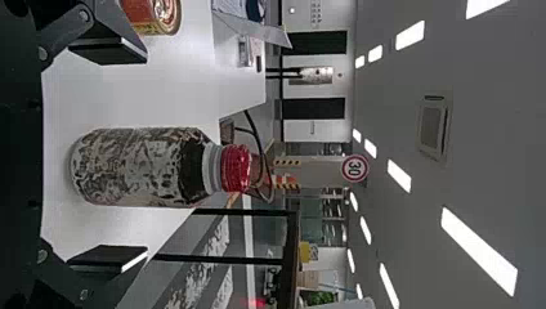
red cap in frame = Yes.
